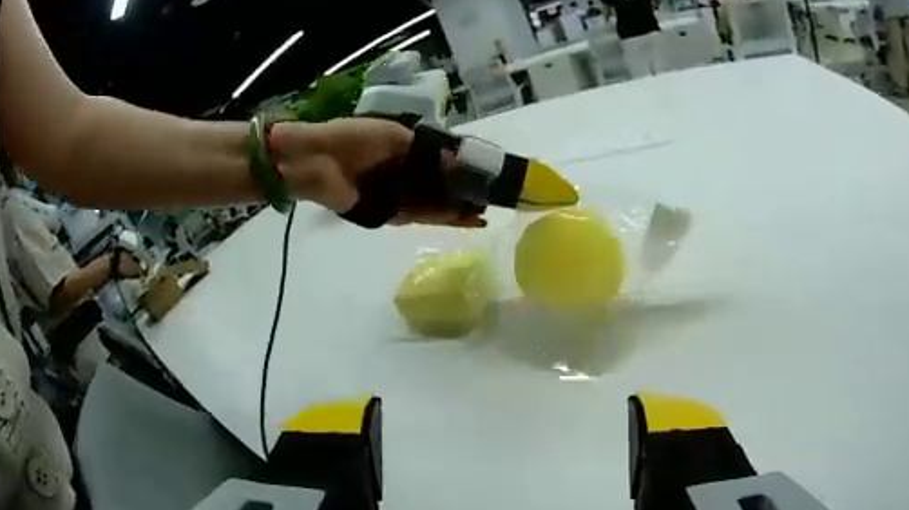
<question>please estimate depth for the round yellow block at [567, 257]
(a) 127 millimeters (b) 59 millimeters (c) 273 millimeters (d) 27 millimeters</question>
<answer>c</answer>
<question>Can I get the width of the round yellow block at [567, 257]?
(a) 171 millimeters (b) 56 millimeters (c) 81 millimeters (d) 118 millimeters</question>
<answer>c</answer>
